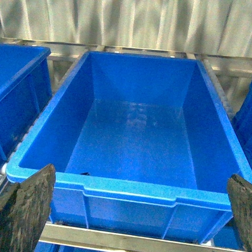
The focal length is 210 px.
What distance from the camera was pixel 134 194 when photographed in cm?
26.7

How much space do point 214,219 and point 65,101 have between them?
1.254ft

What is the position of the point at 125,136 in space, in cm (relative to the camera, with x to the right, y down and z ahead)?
(-0.2, 3.2, 62.3)

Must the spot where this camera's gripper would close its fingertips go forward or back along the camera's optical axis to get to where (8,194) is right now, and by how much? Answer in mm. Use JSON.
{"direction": "back", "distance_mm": 24}

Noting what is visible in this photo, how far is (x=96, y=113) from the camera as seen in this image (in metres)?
0.725

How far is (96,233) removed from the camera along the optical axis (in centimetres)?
34.8

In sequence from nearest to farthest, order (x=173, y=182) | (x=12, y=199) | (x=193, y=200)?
1. (x=12, y=199)
2. (x=193, y=200)
3. (x=173, y=182)

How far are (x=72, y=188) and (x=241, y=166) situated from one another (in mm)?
249

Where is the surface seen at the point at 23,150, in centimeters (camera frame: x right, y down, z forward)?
(-16.3, 4.0, 33.0)

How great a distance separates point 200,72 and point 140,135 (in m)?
0.249

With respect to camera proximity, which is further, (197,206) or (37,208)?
(197,206)

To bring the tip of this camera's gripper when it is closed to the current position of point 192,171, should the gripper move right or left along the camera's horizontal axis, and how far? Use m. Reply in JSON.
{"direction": "right", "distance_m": 0.159}

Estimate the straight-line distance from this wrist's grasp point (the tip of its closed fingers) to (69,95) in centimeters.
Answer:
45.5

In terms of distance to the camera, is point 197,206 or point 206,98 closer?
point 197,206

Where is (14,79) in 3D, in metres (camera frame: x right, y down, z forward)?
(-0.265, -0.110, 0.488)

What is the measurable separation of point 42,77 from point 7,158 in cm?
26.7

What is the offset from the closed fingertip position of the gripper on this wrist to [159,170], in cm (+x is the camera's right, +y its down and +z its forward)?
(7.7, 8.8, 42.1)

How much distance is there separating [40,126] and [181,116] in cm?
49.8

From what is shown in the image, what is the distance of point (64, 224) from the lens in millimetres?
380

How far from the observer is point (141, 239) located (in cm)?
34.3

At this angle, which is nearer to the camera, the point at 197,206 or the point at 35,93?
the point at 197,206

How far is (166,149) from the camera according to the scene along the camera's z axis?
0.583m

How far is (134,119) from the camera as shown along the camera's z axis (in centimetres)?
69.7

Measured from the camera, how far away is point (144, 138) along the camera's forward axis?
0.617 meters

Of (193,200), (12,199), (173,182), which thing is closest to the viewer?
(12,199)

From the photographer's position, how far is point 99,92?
0.755 metres
